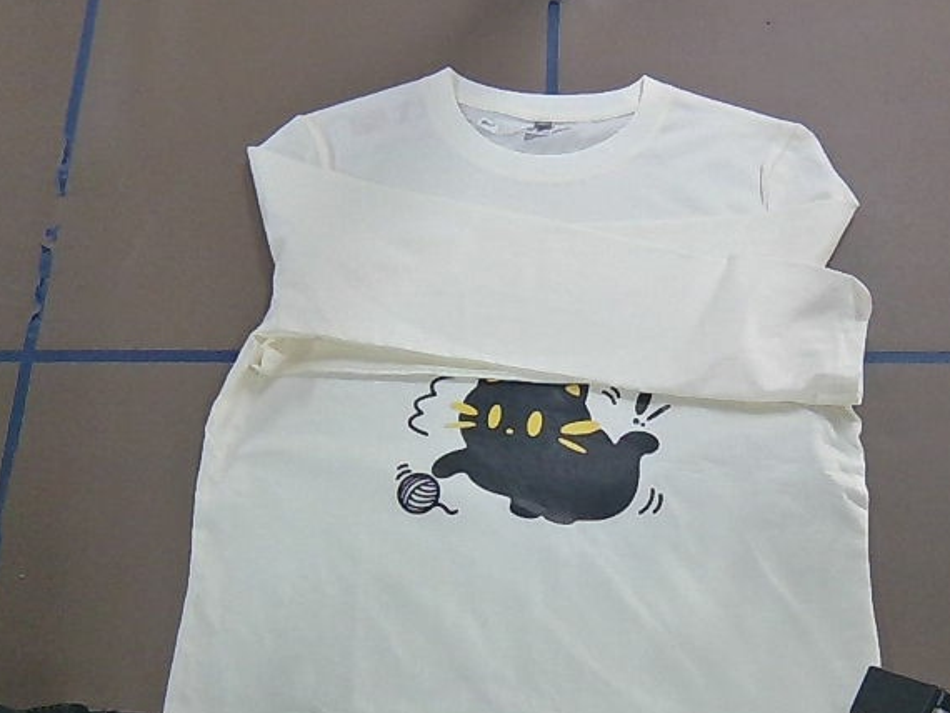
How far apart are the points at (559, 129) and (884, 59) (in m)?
0.292
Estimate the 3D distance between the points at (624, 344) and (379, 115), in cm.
29.5
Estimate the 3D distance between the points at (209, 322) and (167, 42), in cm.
27.3
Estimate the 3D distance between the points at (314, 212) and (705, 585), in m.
0.423
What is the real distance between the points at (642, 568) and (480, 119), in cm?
41.2
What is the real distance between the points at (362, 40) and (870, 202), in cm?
45.5
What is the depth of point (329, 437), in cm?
87.0
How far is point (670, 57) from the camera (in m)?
1.003
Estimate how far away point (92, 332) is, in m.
0.898
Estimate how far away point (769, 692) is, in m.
0.807
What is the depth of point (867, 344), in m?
0.898
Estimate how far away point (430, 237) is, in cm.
92.8
